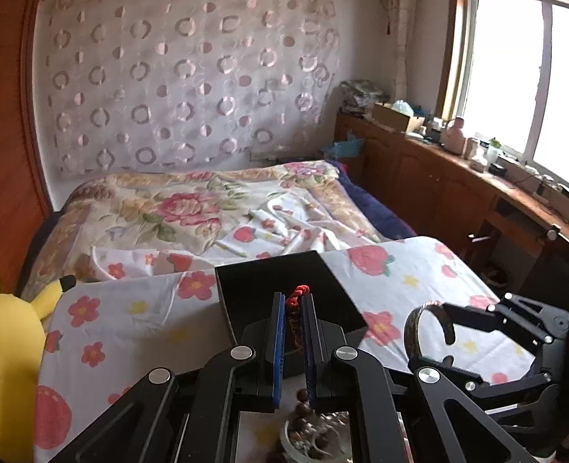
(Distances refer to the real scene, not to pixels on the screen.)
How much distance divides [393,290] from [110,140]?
6.600 ft

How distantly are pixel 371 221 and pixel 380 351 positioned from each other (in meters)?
0.860

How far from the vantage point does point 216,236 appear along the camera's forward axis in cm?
87.7

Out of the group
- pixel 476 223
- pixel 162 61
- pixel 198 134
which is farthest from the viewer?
pixel 198 134

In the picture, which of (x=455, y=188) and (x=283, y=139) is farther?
(x=283, y=139)

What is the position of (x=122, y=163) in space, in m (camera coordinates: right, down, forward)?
(-1.219, -0.515, 1.683)

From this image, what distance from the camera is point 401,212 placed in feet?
5.418

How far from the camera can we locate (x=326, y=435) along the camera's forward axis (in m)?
0.173

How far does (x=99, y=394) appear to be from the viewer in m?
0.186

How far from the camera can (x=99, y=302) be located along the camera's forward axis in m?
0.287

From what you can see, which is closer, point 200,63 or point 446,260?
point 446,260

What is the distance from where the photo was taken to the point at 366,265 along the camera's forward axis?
40.0cm

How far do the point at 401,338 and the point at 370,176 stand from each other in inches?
69.24

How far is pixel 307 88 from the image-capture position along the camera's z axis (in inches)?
74.25

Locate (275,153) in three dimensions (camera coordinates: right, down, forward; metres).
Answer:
(-0.076, -0.640, 2.110)

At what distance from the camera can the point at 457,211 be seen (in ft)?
4.044

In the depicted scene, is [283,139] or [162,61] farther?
[283,139]

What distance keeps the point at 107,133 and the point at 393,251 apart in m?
1.978

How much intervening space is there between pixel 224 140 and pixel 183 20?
1.010 m

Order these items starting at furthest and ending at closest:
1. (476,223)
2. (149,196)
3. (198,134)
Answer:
(198,134)
(476,223)
(149,196)

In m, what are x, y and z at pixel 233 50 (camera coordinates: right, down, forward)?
(-0.373, -1.290, 1.551)

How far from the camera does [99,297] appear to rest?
11.55 inches
